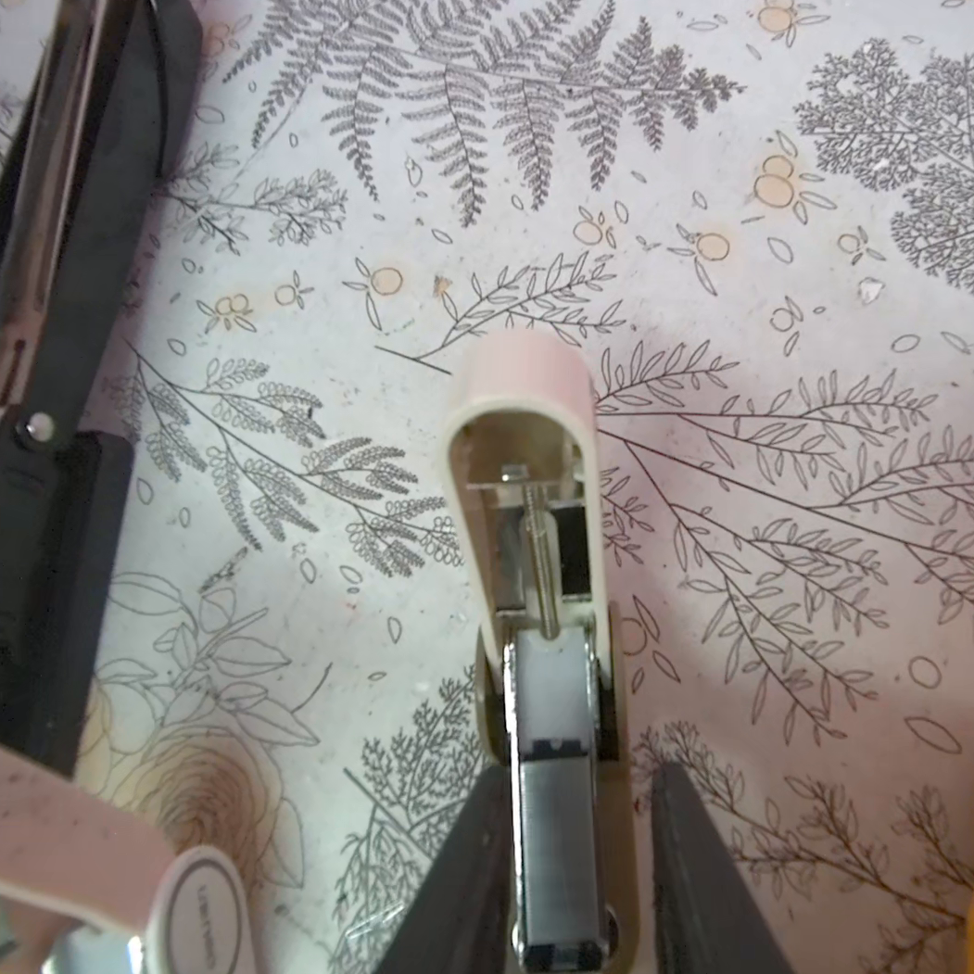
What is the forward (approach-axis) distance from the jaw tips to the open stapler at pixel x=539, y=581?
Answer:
2.5 cm in the pointing direction.
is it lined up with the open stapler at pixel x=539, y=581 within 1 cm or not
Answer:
no
